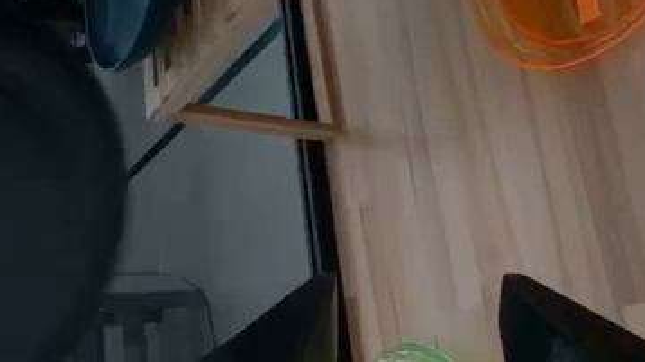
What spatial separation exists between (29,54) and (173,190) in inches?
123.51

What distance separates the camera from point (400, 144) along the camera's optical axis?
46.8 cm

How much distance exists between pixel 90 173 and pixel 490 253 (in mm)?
247

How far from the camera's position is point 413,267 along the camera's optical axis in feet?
1.458

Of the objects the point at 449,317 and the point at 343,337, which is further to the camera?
the point at 343,337

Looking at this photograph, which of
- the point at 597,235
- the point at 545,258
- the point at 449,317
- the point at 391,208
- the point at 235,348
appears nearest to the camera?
the point at 235,348

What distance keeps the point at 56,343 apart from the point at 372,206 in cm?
28.2

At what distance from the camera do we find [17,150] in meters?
0.285

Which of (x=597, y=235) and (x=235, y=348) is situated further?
(x=597, y=235)

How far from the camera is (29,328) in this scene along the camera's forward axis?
0.268m

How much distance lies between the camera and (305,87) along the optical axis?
574 mm

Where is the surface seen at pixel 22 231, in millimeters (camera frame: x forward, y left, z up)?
(279, 136, -23)

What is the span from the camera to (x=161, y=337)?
3.277m

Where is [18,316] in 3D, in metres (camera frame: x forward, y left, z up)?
(0.270, 0.134, -0.060)

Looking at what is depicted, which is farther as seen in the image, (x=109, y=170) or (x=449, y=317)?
(x=449, y=317)

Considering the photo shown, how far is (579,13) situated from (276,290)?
210.0 centimetres

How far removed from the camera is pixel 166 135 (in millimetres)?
3492

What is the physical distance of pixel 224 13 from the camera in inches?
13.96

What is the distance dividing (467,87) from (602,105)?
0.354ft

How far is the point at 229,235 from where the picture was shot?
272.5 centimetres

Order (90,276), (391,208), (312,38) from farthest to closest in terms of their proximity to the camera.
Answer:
1. (312,38)
2. (391,208)
3. (90,276)

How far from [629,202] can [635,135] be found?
0.037m

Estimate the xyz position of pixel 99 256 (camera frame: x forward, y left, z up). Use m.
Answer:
(0.278, 0.102, -0.035)
